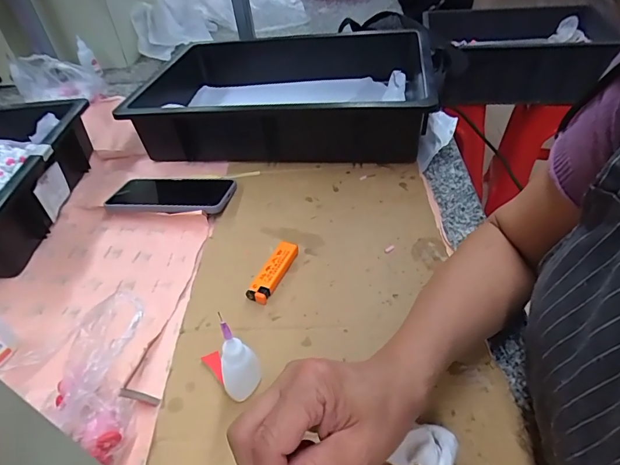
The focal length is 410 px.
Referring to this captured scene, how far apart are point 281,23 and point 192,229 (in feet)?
2.98

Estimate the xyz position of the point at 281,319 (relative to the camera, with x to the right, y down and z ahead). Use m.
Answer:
(-0.029, 0.087, 0.414)

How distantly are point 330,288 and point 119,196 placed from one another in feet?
1.07

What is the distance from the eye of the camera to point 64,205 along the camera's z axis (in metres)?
0.57

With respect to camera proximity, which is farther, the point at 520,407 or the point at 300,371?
the point at 520,407

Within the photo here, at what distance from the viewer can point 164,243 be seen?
20.20 inches

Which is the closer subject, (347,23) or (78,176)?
(78,176)

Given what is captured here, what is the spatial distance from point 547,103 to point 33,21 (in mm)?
1391

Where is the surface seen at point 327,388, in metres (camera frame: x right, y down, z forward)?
(0.009, 0.085, 0.225)

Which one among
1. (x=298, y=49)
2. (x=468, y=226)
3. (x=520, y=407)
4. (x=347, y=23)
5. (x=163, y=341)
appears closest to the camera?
(x=520, y=407)

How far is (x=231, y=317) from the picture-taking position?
0.42 meters

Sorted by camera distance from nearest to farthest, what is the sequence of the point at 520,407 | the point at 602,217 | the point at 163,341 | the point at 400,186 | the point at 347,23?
the point at 602,217 → the point at 520,407 → the point at 163,341 → the point at 400,186 → the point at 347,23

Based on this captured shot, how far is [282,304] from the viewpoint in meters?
0.43

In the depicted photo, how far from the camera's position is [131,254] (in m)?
0.51

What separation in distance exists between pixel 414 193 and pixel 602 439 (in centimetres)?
38.3

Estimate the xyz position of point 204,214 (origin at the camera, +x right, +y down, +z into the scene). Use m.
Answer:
(-0.135, -0.023, 0.528)

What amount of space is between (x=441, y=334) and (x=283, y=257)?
211mm

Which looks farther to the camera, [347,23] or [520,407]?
[347,23]

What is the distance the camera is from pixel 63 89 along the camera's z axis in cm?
81.6

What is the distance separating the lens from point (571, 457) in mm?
232

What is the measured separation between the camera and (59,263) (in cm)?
50.6

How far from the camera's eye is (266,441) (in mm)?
214

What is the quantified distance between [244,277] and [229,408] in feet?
0.49
